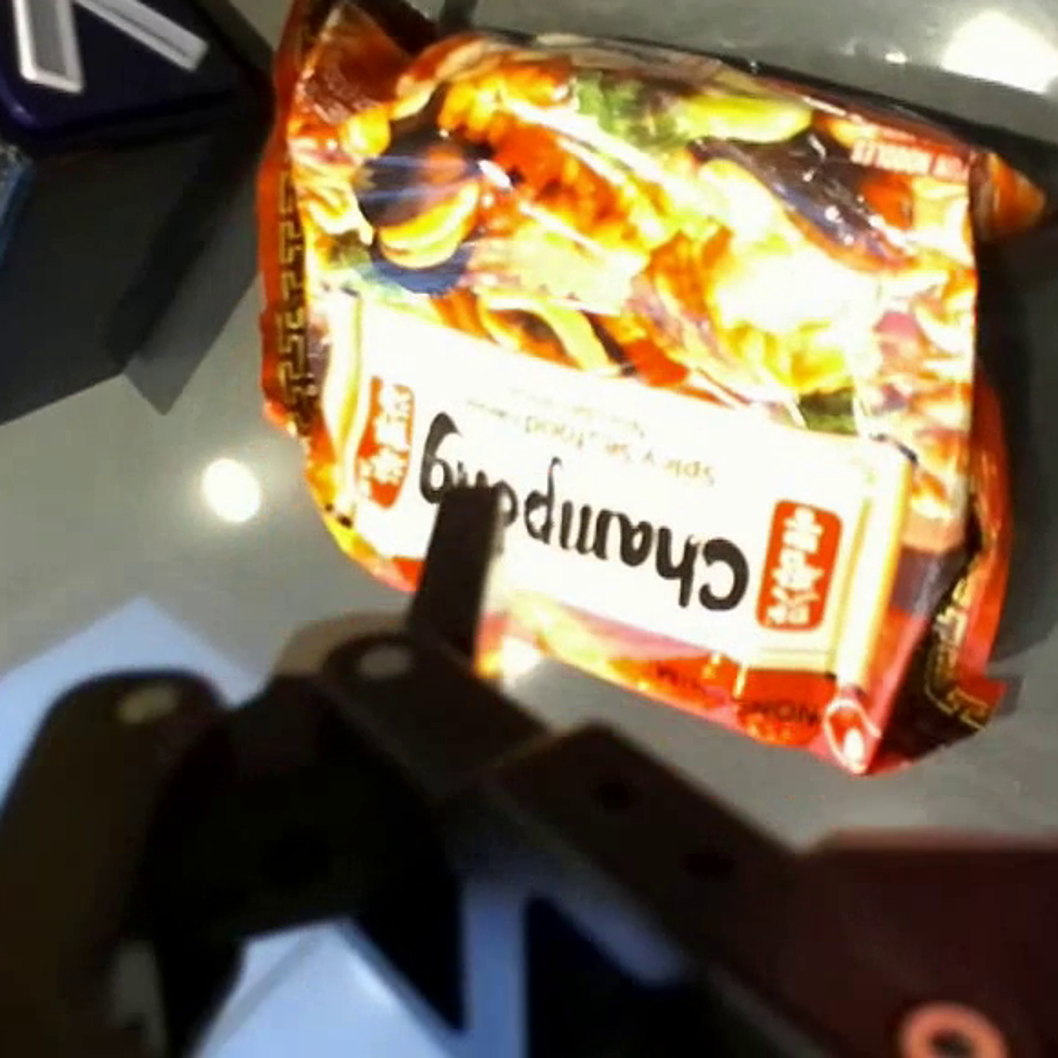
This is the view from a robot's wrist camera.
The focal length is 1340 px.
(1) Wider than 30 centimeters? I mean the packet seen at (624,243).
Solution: no
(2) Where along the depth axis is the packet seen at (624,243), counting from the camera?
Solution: roughly 9.5 inches
